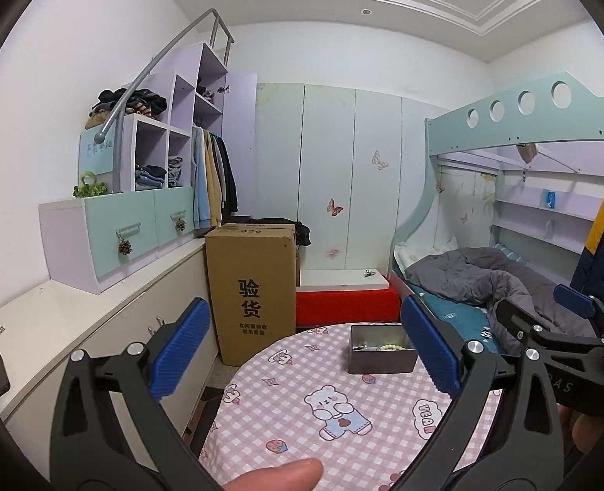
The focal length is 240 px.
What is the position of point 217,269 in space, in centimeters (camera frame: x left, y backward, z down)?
(41.6, -112.8, 12.1)

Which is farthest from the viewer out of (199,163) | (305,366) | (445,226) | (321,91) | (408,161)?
(445,226)

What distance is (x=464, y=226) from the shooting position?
178.7 cm

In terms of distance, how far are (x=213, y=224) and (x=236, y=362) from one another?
2.714 feet

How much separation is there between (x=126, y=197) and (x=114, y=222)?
0.102 meters

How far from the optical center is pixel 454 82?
1479mm

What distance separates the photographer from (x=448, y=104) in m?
1.541

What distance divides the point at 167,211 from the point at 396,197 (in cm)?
157.8

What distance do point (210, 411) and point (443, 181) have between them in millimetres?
2276

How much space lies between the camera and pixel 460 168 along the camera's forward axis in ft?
5.425

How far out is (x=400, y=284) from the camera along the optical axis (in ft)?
5.367

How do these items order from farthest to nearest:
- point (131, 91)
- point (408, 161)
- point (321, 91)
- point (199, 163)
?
point (408, 161) → point (321, 91) → point (199, 163) → point (131, 91)

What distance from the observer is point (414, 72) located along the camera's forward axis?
58.17 inches

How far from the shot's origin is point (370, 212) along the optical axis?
1.774 metres

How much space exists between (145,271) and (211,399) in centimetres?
77.0

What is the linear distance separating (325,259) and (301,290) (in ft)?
1.305

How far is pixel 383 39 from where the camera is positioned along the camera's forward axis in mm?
1395

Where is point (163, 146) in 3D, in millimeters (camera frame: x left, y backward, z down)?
(618, -865, -426)

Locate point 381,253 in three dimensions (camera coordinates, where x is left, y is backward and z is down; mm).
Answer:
(-640, -1858, 70)

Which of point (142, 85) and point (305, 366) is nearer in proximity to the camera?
point (305, 366)

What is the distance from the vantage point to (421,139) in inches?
63.55

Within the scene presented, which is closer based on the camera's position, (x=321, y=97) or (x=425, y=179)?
(x=321, y=97)

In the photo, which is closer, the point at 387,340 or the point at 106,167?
the point at 387,340
